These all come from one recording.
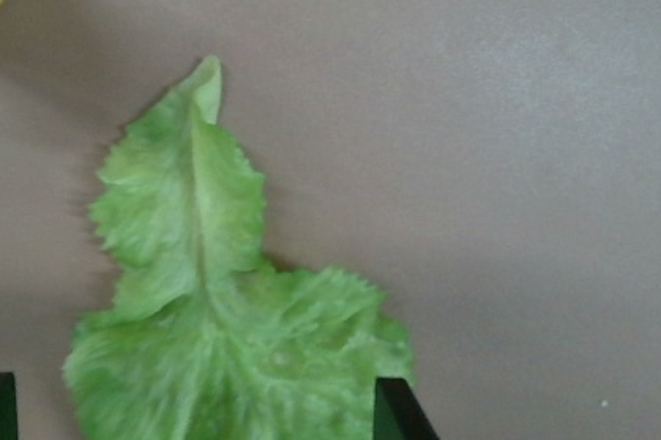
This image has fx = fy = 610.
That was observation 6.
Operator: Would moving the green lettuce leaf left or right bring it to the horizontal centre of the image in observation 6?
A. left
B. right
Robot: B. right
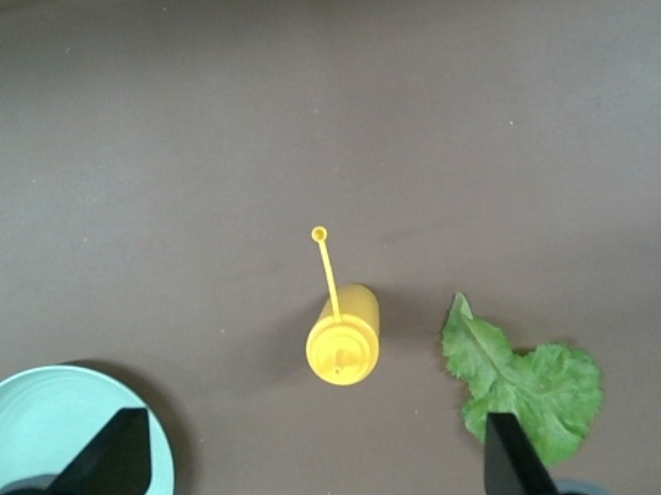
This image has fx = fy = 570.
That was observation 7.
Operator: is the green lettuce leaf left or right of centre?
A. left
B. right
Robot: B. right
